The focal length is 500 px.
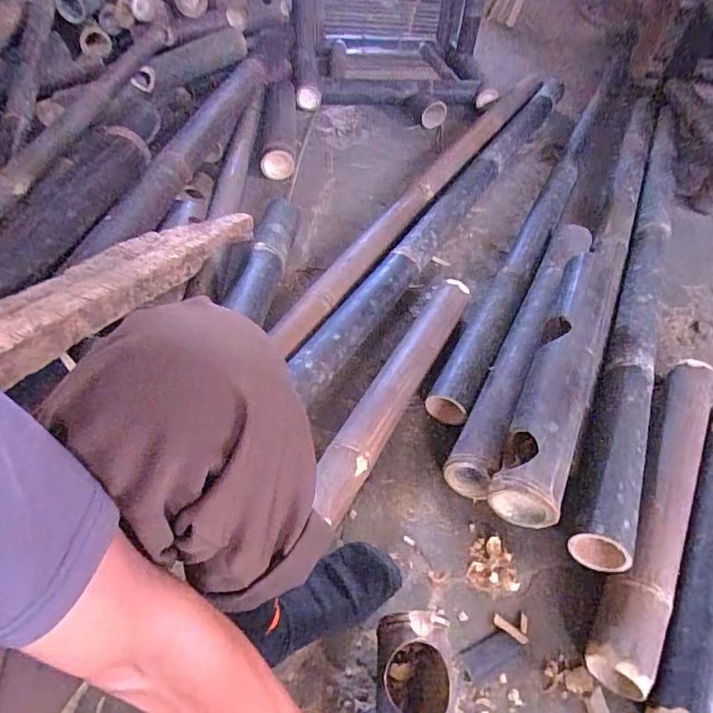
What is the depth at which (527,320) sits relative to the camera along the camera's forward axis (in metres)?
0.865

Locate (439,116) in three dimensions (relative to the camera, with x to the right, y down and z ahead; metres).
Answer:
(0.251, -0.728, 1.522)

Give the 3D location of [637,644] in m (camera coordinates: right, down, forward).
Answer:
(0.313, 0.321, 0.558)

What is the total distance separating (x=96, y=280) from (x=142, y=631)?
1.822 feet

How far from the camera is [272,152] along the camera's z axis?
4.141 ft

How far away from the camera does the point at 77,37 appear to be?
145.5 cm

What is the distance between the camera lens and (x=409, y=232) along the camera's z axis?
1.029 meters

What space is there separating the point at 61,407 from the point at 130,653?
0.144 meters

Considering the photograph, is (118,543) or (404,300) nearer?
(118,543)

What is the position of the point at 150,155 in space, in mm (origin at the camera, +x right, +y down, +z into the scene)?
(-421, -410, 1024)

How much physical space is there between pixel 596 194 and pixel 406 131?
0.620 meters

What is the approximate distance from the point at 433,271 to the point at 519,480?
582 mm

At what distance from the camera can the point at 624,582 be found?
612mm

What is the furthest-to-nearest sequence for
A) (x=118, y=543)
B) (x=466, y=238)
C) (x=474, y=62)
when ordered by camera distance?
(x=474, y=62) > (x=466, y=238) > (x=118, y=543)

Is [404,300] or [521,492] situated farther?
[404,300]

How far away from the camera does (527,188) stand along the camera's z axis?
125.2cm

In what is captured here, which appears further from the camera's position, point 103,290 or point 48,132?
point 48,132

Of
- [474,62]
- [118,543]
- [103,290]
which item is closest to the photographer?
[118,543]

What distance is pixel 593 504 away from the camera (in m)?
0.641

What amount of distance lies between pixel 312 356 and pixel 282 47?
4.725 ft

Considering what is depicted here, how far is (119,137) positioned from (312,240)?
17.02 inches

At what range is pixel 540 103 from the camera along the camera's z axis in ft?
4.898

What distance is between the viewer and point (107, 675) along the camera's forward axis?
282mm
